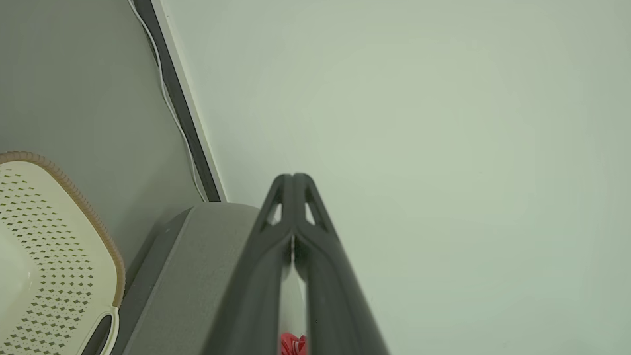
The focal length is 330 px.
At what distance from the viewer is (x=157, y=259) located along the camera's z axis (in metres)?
0.658

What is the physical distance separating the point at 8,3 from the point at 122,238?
1.501 ft

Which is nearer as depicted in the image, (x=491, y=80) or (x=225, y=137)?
(x=491, y=80)

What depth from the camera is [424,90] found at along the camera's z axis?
77.3 centimetres

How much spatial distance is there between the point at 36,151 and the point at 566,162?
1.129 m

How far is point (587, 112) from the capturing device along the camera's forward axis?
2.496 feet

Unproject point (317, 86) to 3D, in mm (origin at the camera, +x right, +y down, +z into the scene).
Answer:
(6, -224, 790)

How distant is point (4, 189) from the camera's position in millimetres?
356

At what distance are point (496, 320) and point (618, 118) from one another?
81.0cm

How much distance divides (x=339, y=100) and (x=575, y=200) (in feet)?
2.280

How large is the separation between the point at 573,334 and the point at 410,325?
1.910ft

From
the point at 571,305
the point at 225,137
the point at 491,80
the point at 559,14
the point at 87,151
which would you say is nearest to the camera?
the point at 87,151

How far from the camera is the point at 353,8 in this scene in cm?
67.6

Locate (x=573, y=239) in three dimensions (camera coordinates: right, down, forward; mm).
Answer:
(757, 183, 1009)

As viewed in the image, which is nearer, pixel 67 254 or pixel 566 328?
pixel 67 254

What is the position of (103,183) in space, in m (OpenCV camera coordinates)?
(-0.417, 0.013, 0.598)

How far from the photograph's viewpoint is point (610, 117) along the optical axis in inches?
30.06

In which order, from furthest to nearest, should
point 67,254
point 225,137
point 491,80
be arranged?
point 225,137
point 491,80
point 67,254

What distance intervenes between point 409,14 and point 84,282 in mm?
766

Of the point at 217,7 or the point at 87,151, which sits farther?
the point at 217,7

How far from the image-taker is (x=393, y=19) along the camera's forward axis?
0.684 metres

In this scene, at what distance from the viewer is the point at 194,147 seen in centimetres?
91.5

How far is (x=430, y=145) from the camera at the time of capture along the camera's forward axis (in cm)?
86.0
